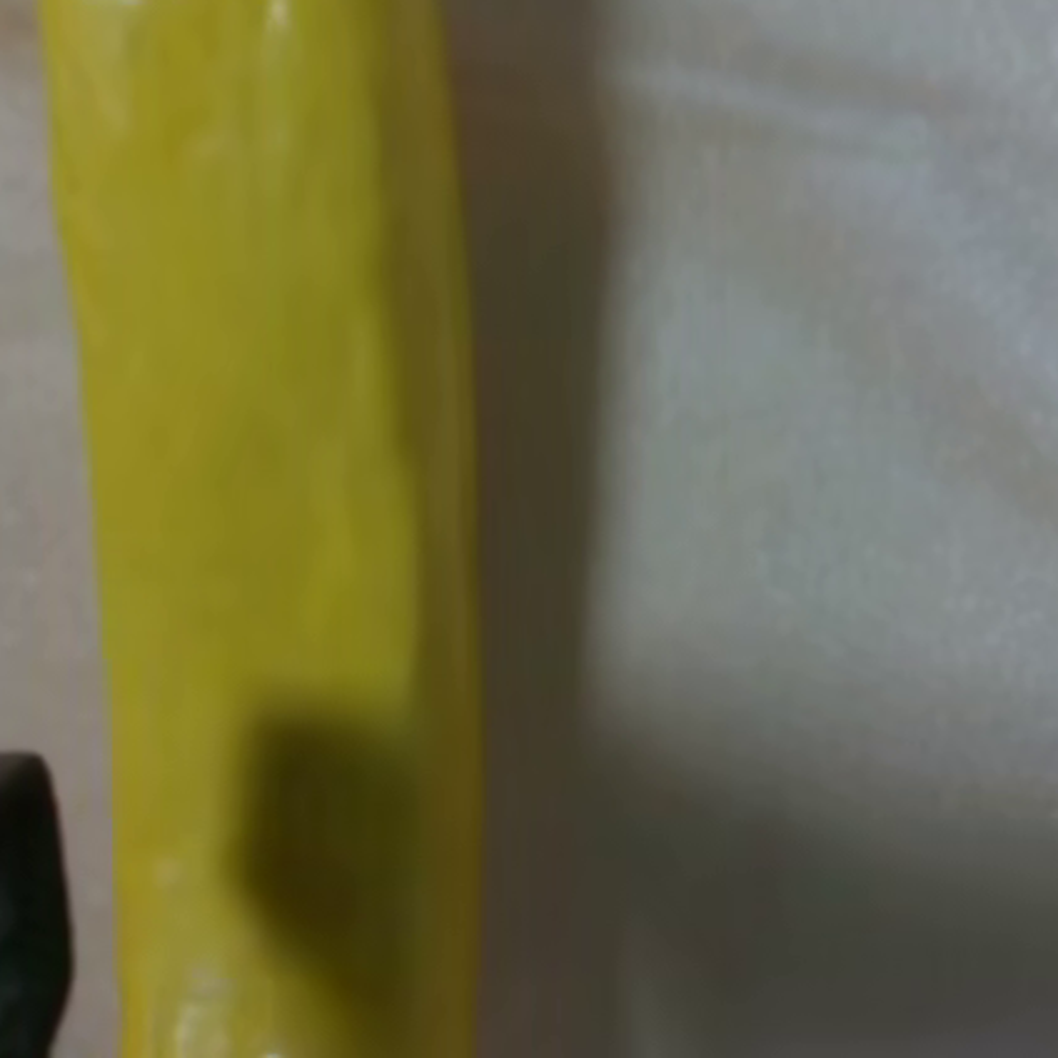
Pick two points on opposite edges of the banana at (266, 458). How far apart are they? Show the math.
Physical size ≈ 3.3 cm
Edge pixels: (88, 473), (476, 441)
Apparent size = √((476 - 88)² + (473 - 441)²) = 389 px
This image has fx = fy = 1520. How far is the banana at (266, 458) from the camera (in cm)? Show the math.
Distance from the camera = focal length × physical size / apparent size = 1520 × 3.3 / 389 = 12.9 cm
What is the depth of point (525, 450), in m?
0.171
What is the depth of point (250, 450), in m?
0.125
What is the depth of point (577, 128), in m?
0.165
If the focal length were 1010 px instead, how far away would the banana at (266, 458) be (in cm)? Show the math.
Distance from the camera = focal length × physical size / apparent size = 1010 × 3.3 / 389 = 8.6 cm
